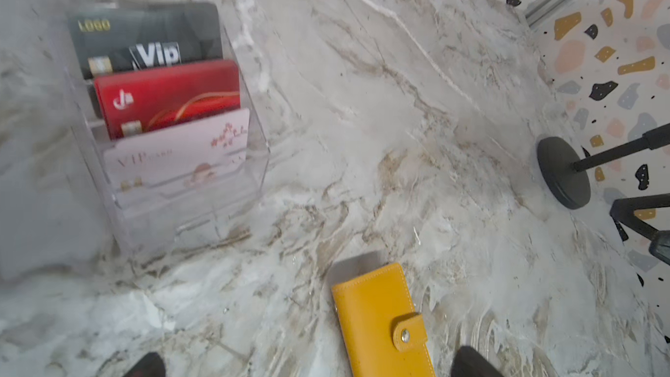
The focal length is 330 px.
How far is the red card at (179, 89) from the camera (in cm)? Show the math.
Real size ≈ 8.5 cm
Edges: (101, 109), (238, 76)
Size in the image = √((238 − 101)² + (109 − 76)²) = 141 px
Distance from the camera = focal length × real size ÷ size in the image = 330 × 8.5 ÷ 141 = 19.9 cm
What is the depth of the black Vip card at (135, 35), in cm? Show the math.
Real size ≈ 8.6 cm
Edges: (73, 46), (218, 22)
Size in the image = √((218 − 73)² + (46 − 22)²) = 147 px
Distance from the camera = focal length × real size ÷ size in the image = 330 × 8.6 ÷ 147 = 19.3 cm
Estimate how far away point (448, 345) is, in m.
0.316
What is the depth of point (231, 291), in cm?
23.6
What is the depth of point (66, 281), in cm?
19.4
